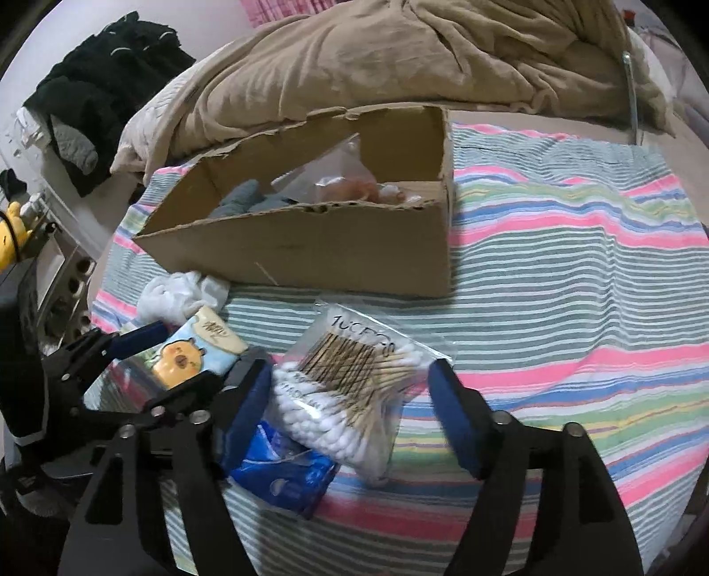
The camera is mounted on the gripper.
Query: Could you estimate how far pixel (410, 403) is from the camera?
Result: Around 13.2 centimetres
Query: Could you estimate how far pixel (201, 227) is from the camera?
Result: Around 14.1 centimetres
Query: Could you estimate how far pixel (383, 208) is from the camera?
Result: Around 10.1 centimetres
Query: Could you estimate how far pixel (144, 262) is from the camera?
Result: Around 31.8 centimetres
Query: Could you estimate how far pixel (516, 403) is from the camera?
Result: Around 10.1 centimetres
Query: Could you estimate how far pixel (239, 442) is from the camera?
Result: Around 7.2 centimetres
